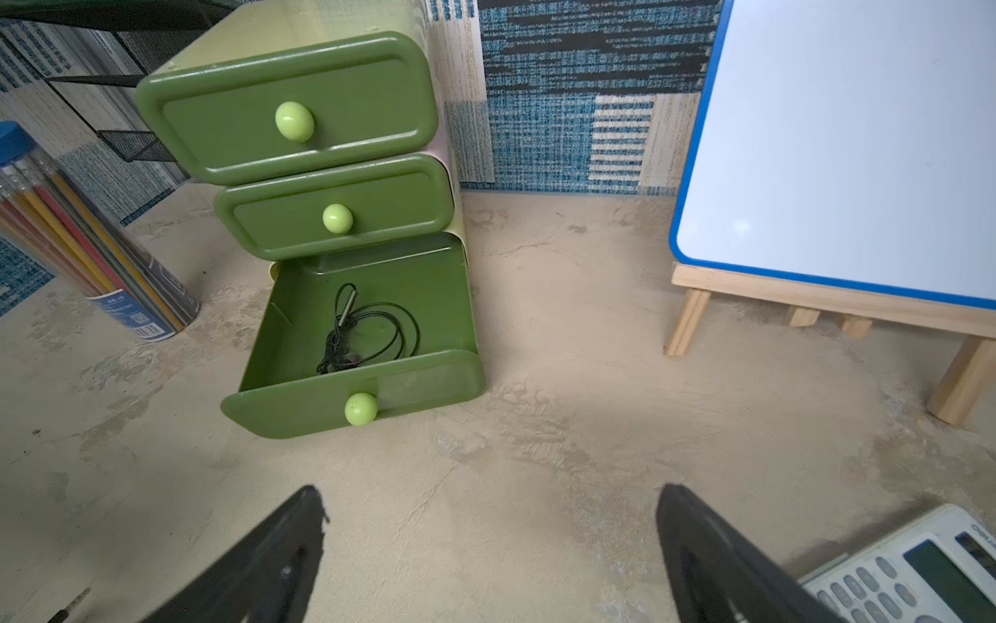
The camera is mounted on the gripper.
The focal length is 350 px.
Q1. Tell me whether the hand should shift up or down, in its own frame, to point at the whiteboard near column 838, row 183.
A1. up

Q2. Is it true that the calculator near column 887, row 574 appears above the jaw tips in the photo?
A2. no

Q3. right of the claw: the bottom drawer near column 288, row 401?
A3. no

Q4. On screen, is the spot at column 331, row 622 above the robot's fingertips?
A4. no

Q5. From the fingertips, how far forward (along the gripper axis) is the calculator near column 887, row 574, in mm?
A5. 53

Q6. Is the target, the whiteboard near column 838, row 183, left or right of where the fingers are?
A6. right

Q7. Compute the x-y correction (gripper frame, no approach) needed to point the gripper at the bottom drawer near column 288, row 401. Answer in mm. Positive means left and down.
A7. [159, 93]

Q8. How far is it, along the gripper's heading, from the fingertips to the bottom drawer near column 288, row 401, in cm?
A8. 14.8

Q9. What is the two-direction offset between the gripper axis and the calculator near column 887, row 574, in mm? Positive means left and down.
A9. [-222, 125]

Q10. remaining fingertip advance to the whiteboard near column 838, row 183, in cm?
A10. 16.8

